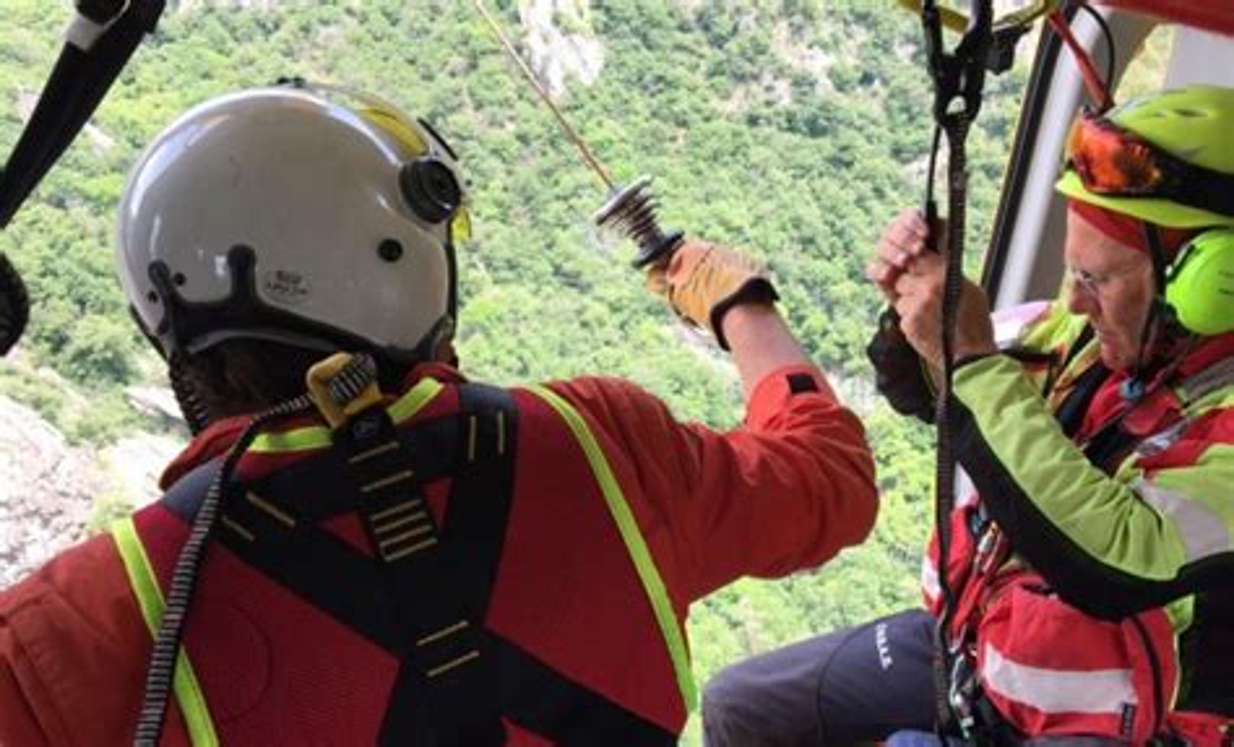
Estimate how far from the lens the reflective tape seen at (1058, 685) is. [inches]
It's roughly 80.7 in from the lens.
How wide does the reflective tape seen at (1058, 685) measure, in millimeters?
Just about 43 mm.
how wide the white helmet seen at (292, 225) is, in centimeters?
I'd estimate 27.7 cm.
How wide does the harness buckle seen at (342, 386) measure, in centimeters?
About 4.7 cm, judging by the image.
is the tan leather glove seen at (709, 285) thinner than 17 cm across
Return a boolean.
True
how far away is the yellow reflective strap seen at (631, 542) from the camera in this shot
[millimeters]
The depth is 1610 mm.
